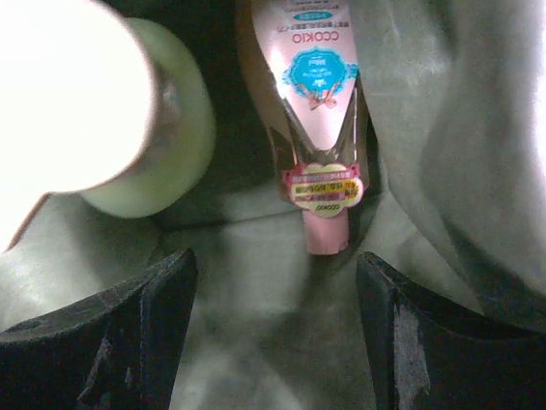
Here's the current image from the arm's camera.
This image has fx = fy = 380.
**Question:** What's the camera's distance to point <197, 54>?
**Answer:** Approx. 10.2 inches

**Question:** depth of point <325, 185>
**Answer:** Approx. 9.0 inches

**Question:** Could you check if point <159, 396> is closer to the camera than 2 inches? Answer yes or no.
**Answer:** No

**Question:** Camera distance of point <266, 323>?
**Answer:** Approx. 8.6 inches

